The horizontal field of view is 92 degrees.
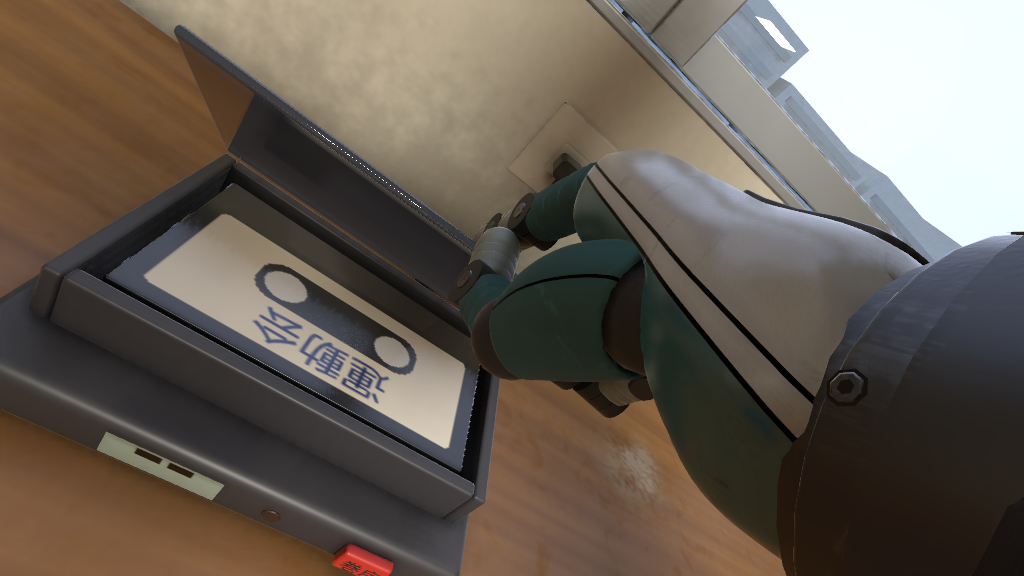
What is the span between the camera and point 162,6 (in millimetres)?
422

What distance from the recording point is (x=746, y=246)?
0.071m

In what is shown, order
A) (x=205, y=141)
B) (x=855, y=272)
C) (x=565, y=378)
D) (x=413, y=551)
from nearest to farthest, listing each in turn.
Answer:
(x=855, y=272)
(x=565, y=378)
(x=413, y=551)
(x=205, y=141)

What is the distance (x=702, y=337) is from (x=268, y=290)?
0.242 m

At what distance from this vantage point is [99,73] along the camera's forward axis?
1.146 ft

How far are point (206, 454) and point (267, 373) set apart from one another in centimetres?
4.1

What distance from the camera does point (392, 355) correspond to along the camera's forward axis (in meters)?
0.285

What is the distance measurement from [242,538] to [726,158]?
466 millimetres

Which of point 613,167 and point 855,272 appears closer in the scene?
point 855,272

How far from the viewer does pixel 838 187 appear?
522mm

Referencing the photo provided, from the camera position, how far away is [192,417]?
21.7cm

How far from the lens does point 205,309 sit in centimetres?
22.6

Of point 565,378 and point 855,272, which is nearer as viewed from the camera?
point 855,272

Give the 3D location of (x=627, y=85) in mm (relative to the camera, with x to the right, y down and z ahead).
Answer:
(101, -177, 432)

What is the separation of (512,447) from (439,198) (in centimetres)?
25.8

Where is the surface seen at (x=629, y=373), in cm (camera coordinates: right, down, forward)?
(2.3, 1.7, 9.8)

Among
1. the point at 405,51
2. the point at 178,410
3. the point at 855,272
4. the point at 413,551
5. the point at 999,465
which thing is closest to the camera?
the point at 999,465

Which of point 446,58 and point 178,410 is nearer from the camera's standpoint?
point 178,410

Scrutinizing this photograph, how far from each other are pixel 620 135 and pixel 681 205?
0.394 meters

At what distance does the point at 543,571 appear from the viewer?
328mm

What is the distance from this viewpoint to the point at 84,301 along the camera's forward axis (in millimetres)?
196

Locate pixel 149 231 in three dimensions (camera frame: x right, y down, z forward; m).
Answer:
(-0.177, -0.028, 0.242)

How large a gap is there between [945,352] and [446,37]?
1.469ft
